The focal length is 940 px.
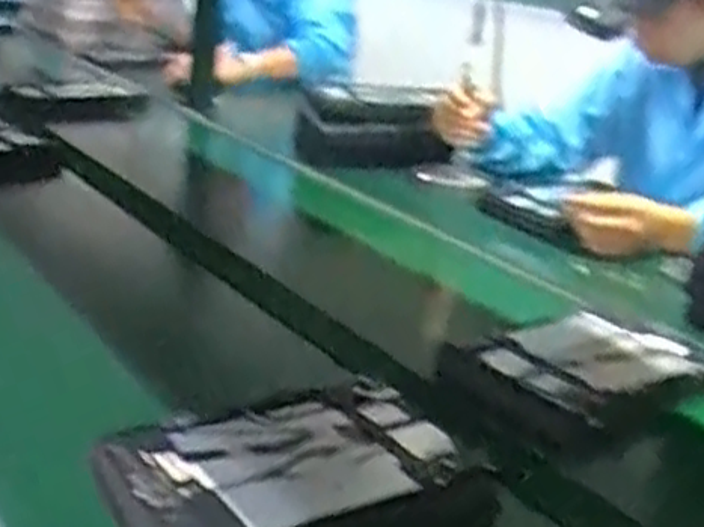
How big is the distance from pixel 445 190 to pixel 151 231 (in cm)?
44.5

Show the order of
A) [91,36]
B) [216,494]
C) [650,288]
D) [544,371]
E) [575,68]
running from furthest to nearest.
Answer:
[91,36] → [575,68] → [650,288] → [544,371] → [216,494]

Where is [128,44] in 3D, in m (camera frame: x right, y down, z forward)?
(-0.503, -0.495, 2.102)

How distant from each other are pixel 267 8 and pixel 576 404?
1.62 m

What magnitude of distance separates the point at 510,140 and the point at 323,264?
402mm

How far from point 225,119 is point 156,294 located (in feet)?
2.08

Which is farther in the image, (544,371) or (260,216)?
(260,216)

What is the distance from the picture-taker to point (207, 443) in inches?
25.71

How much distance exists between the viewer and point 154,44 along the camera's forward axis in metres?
2.09

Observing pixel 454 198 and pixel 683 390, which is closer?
pixel 683 390

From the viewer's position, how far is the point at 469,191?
4.578 ft

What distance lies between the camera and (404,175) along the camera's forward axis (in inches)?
58.51

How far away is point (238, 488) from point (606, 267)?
2.369ft

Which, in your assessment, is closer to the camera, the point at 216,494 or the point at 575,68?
the point at 216,494

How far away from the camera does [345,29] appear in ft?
7.12

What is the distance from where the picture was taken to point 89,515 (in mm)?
572

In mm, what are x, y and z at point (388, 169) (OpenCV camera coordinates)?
(57, -149, 1496)

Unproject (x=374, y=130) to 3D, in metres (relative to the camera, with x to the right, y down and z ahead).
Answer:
(0.035, -0.207, 1.463)

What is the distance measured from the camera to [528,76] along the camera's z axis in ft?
5.07

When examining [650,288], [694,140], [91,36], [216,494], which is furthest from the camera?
[91,36]

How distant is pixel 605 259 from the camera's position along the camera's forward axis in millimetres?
1193

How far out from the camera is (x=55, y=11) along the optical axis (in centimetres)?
236.7

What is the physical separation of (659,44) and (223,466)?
1.01 meters
